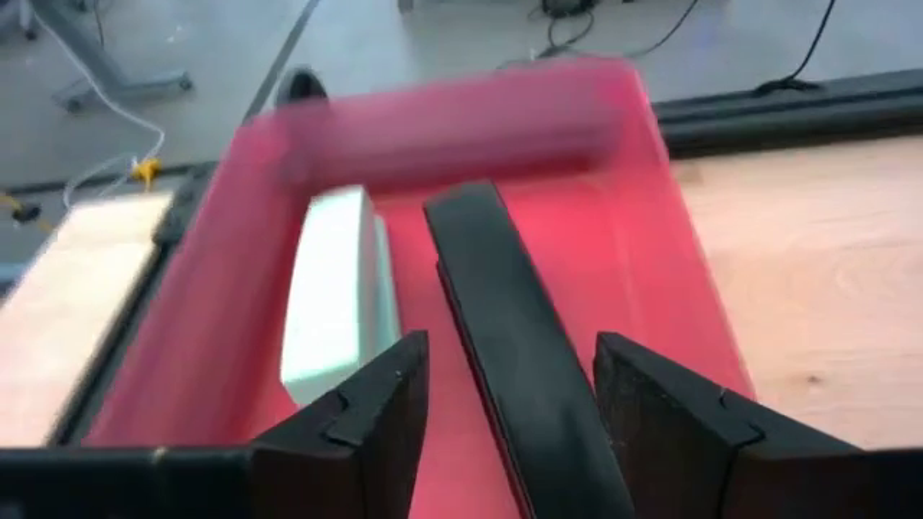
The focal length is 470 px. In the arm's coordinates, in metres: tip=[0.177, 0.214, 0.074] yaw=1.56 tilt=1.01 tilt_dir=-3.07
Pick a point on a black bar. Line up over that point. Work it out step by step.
Black bar: pixel (537, 395)
Going straight down, the gripper lands at: (515, 400)
Gap right in the picture ~ 0.007 m
Gap up in the picture ~ 0.001 m
Picture right, in the arm's axes = (cos(yaw), sin(yaw)) = (cos(1.56), sin(1.56)) = (0.011, 1.000)
Picture up, in the arm's axes = (-sin(yaw), cos(yaw)) = (-1.000, 0.011)
Move = gap right * picture right + gap up * picture up = 0.007 * (0.011, 1.000) + 0.001 * (-1.000, 0.011) = (-0.001, 0.007) m
Goal = tip + move = (0.177, 0.214) + (-0.001, 0.007) = (0.176, 0.221) m
Distance to move = sqrt((-0.001)**2 + 0.007**2) = 0.007 m
Lined up already (within 0.02 m)? 0.007 < 0.02, so yes
